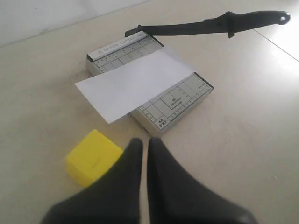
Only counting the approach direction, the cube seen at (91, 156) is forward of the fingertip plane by 7.5 inches.
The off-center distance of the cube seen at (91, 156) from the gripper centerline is 3.4 inches left.
